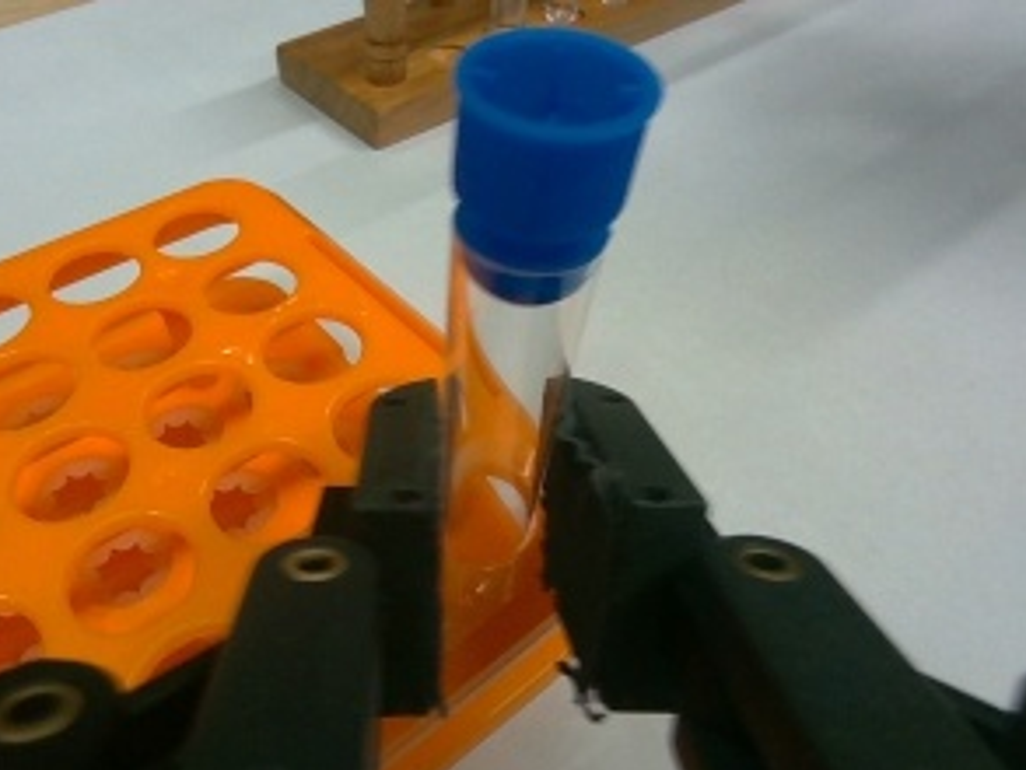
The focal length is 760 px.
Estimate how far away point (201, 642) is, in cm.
8.7
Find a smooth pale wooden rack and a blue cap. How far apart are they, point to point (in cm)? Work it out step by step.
Smooth pale wooden rack: at (369, 68), depth ~ 26.7 cm
Blue cap: at (562, 89), depth ~ 5.4 cm
Difference in the image plane ~ 10.5 cm
Depth difference = 26.7 - 5.4 = 21.3 cm
Straight-line distance = sqrt(difference in the image plane**2 + depth difference**2) = sqrt(10.5**2 + 21.3**2) = 23.7 cm
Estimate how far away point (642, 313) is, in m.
0.213
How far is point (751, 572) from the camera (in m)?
0.070
